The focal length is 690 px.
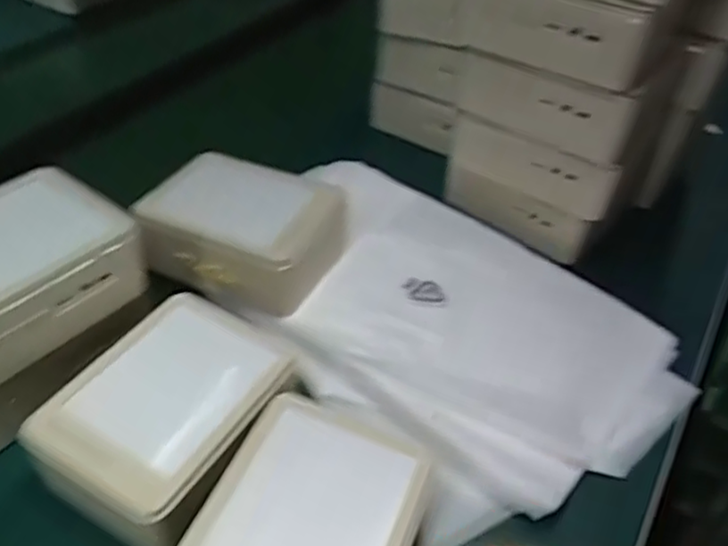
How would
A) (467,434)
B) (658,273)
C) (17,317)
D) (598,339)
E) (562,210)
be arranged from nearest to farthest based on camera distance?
(17,317) < (467,434) < (598,339) < (562,210) < (658,273)

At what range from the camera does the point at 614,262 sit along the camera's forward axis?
3.073 feet

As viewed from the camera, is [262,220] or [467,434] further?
[262,220]

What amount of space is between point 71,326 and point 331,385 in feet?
0.577

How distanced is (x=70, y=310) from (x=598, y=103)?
1.224ft

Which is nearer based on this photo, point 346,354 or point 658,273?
point 346,354

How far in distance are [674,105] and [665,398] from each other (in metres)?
0.224

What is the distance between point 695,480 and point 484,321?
0.282 metres

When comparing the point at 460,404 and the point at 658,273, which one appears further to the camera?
the point at 658,273

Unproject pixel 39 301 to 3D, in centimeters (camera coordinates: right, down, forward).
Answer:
(-19.3, 1.7, 40.0)

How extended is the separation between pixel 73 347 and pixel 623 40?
40.9 cm

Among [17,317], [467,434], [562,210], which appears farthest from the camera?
[562,210]

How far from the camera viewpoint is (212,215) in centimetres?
54.0

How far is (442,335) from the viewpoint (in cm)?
50.5

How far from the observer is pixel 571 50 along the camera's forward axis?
18.49 inches

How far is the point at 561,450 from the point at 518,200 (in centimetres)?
21.6

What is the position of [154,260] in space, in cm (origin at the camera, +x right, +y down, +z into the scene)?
(-16.6, -0.9, 53.7)

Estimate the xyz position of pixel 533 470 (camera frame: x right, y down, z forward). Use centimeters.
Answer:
(10.5, 12.3, 43.6)

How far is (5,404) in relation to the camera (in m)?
0.421

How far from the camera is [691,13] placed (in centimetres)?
51.5

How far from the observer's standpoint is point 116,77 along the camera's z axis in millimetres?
1170

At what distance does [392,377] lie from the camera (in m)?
0.469

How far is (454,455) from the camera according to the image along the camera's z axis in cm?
43.9
